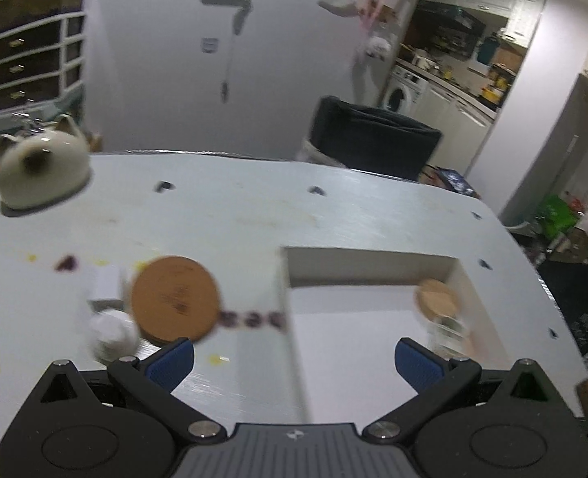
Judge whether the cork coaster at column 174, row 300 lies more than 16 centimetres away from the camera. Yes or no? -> Yes.
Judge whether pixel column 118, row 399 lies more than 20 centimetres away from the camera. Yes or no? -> No.
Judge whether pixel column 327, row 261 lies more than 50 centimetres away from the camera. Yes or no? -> No.
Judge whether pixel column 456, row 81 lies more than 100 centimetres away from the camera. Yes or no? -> Yes.
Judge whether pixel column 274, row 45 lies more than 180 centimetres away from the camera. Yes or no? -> No.
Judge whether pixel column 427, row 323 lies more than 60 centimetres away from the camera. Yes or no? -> No.
